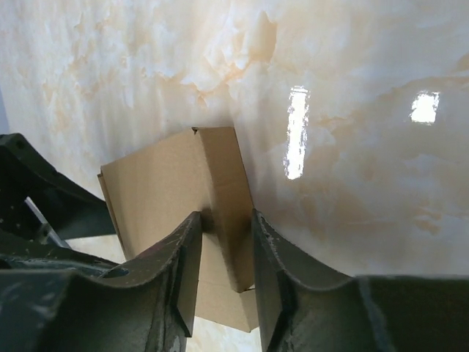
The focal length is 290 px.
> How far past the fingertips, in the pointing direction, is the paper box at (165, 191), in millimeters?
23 millimeters.
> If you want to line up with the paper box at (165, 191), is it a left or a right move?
Left.
